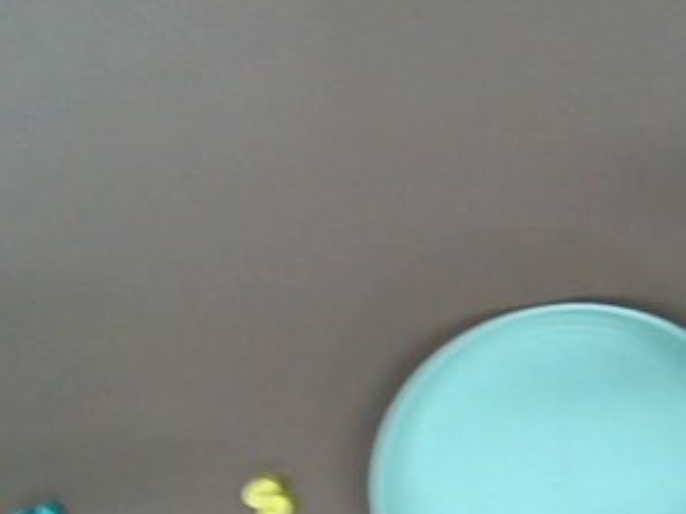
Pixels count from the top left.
range to the surface at column 322, row 317:
453 mm.
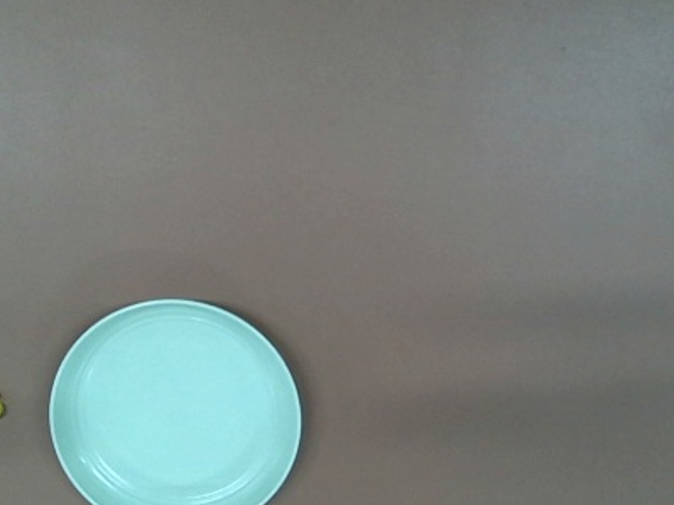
range to the surface at column 325, row 487:
539 mm.
